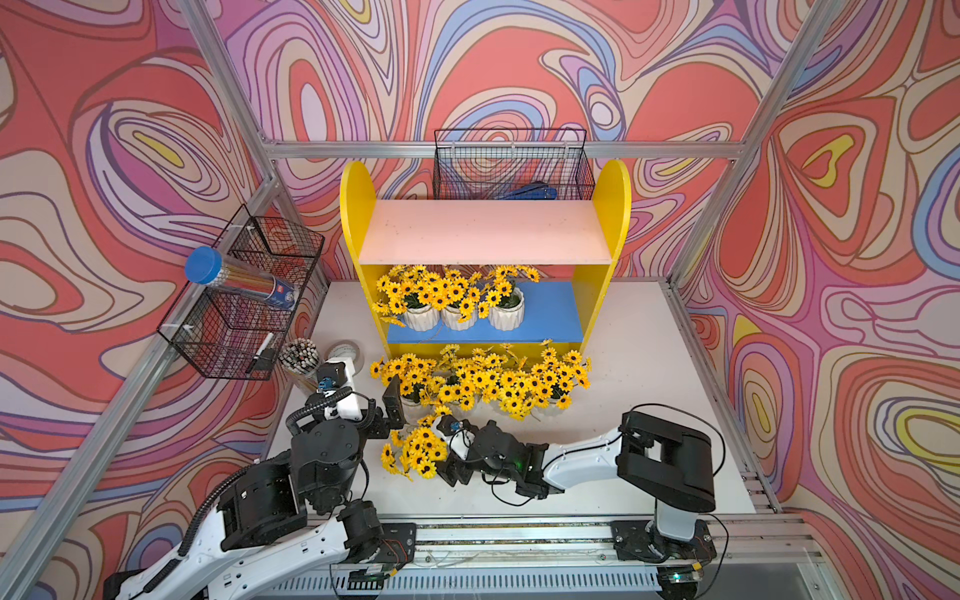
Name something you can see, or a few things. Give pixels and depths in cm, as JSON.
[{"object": "clear tube with blue cap", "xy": [283, 293], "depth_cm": 76.7}]
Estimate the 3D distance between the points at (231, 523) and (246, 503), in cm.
3.5
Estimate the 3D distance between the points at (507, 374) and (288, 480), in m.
0.481
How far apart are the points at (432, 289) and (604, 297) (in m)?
0.373
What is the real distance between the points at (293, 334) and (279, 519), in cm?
75.2
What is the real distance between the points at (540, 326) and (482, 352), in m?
0.161
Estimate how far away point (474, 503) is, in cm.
80.4
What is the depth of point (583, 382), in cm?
85.1
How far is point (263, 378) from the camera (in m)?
0.696
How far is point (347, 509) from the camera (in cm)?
66.0
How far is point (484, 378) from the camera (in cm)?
82.4
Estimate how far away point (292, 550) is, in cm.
58.7
